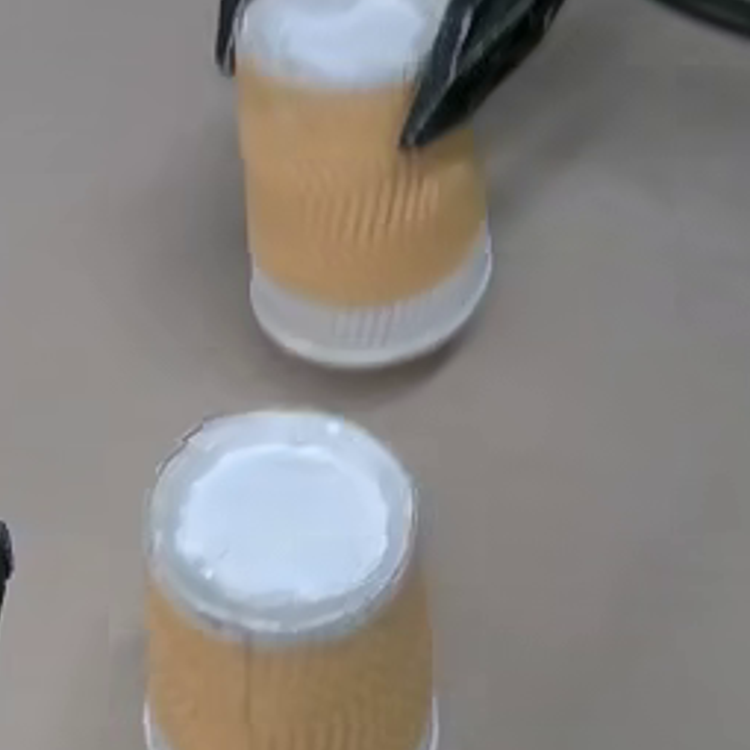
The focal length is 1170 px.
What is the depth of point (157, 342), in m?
0.35
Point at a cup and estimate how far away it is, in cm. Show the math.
Location: (292, 725)
Edges: (148, 632), (430, 632)
Size in pixels = 430 - 148 = 282 px
True size: about 5.6 cm
Distance = focal length * true size / size in pixels = 1170 * 5.6 / 282 = 23.2 cm
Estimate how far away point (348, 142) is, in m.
0.28
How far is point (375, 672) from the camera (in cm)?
22.1
